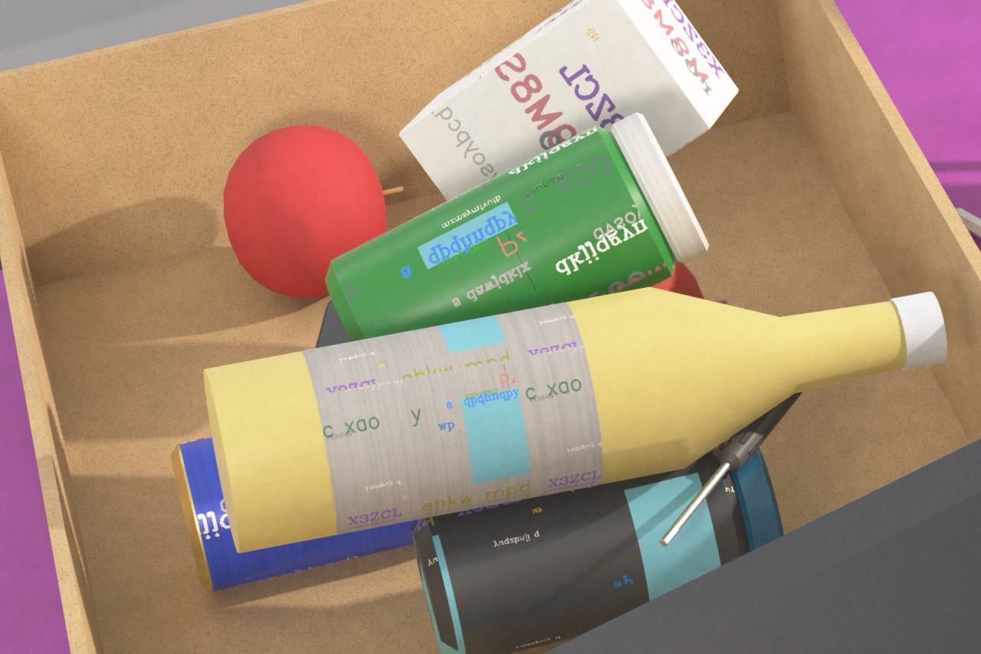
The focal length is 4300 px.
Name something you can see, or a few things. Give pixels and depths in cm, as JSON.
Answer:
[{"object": "bottle", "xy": [524, 404], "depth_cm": 171.9}, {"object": "jar", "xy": [583, 554], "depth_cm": 176.1}]

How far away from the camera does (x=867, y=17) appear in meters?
2.23

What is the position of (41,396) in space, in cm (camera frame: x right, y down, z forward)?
(-19.0, 2.9, 181.5)

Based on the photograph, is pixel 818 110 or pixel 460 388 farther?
pixel 818 110

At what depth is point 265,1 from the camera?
12.903ft

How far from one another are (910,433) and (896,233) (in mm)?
100

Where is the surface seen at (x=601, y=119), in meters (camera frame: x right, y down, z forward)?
(0.049, -0.091, 1.889)

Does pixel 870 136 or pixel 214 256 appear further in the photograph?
pixel 214 256

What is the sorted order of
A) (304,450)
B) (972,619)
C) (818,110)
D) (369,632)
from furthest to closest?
(818,110)
(369,632)
(304,450)
(972,619)

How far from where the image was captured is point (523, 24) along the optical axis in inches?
82.67

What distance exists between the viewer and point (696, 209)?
208.5 centimetres

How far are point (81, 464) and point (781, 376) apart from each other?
15.09 inches

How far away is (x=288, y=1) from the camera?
154.59 inches

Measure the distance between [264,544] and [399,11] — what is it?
429 millimetres

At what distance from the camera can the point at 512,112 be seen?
1899 mm

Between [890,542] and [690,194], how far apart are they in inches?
39.19

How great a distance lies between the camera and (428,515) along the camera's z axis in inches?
68.58

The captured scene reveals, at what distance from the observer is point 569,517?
5.790 feet
